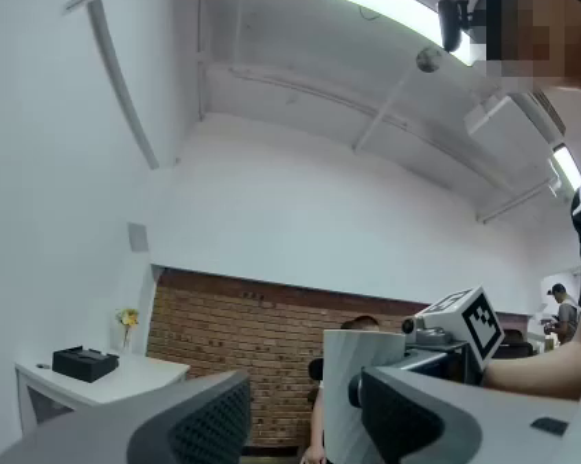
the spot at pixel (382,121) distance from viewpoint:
6.0 ft
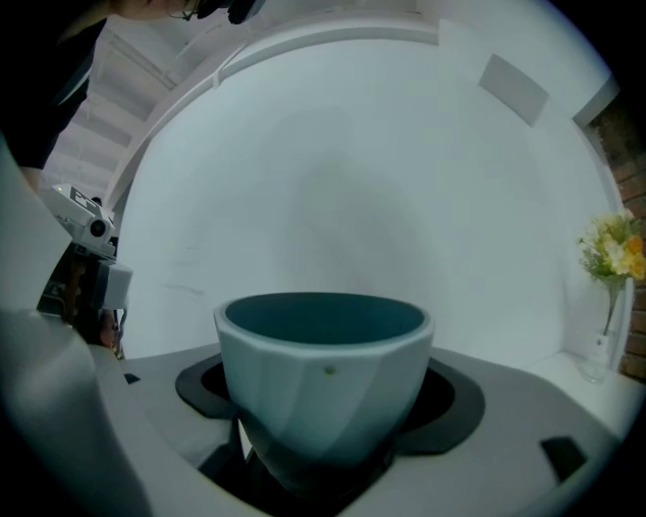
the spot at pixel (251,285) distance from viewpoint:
0.9 ft
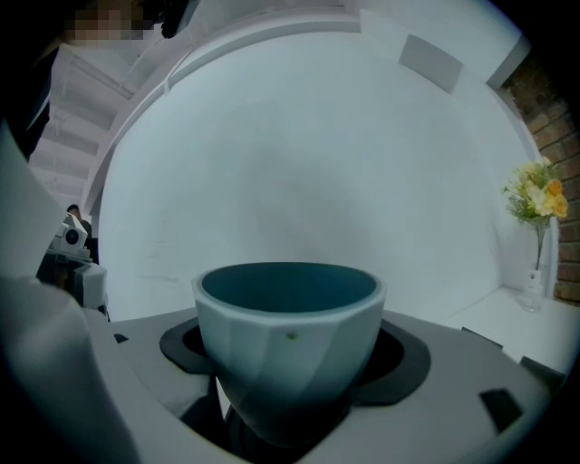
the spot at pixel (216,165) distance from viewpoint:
0.9 ft
